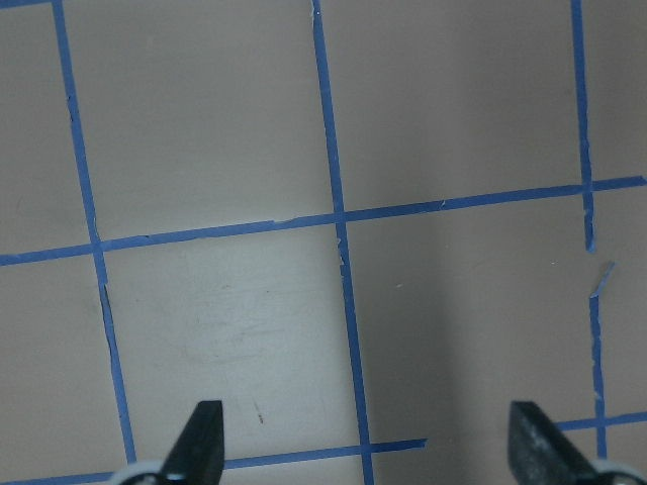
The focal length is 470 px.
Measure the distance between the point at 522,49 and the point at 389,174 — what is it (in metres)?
0.170

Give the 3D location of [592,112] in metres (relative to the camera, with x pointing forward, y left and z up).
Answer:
(0.447, -0.255, 0.126)

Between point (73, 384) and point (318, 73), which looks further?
point (73, 384)

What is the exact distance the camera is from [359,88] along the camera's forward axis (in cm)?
44.6

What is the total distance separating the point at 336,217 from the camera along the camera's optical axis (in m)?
0.459

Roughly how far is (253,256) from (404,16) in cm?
26.9

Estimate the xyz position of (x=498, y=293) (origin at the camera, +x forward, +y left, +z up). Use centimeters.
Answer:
(46.6, -17.1, -4.9)

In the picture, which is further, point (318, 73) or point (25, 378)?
point (25, 378)

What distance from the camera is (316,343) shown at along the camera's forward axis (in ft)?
1.547

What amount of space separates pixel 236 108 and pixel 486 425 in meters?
0.404

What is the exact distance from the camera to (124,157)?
17.84 inches

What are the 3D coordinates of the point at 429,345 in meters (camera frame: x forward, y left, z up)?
(0.471, -0.103, -0.101)

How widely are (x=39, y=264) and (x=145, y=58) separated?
22.7 centimetres

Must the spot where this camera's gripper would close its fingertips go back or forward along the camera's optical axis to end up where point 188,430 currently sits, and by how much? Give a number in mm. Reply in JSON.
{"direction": "back", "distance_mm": 35}

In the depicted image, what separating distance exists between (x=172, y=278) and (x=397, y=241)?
226mm

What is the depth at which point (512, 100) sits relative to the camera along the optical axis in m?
0.446

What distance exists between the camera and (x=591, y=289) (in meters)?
0.465

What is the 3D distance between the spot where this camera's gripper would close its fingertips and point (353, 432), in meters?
0.349

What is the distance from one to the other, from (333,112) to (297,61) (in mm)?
58

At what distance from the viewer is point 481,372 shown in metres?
0.474

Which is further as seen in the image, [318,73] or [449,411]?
[449,411]

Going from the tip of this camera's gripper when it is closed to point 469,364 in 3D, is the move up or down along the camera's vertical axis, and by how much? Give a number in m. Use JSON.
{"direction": "down", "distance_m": 0.064}

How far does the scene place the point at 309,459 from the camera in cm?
48.4

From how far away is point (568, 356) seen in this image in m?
0.472

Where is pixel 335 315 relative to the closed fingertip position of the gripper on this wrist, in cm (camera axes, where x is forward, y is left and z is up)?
(30.8, 0.4, -1.4)
